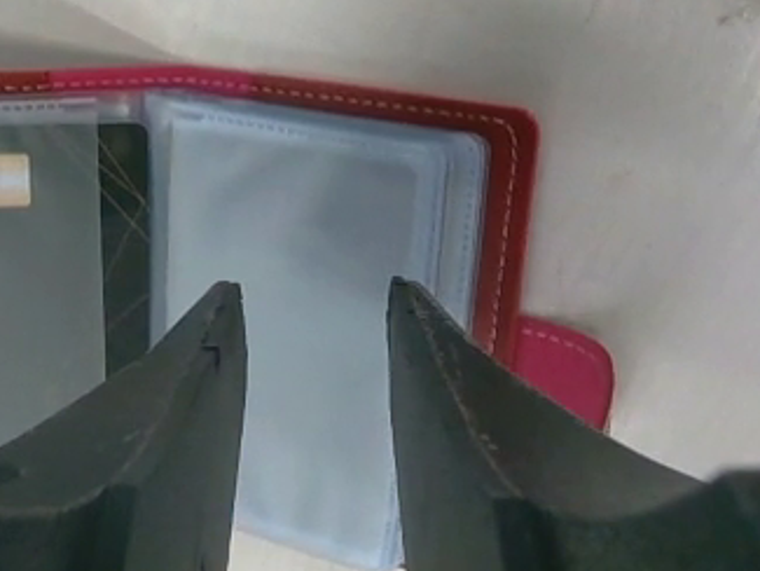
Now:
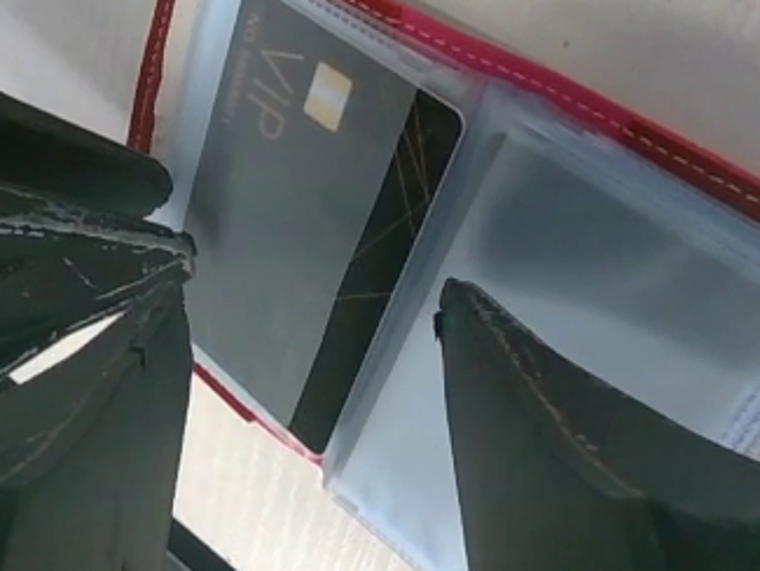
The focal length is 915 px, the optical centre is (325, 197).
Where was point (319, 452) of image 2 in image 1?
hidden
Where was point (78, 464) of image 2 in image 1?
on the gripper
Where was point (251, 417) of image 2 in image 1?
hidden
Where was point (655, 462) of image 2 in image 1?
on the gripper
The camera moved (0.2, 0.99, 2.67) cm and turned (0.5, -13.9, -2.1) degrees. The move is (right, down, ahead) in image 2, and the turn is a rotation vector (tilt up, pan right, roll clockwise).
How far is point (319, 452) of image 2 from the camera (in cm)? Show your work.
In image 1: hidden, so can't triangulate
Depth by eye: about 20.4 cm
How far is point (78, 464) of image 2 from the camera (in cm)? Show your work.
In image 1: it moves with the camera, so can't triangulate
Depth by eye: about 8.1 cm
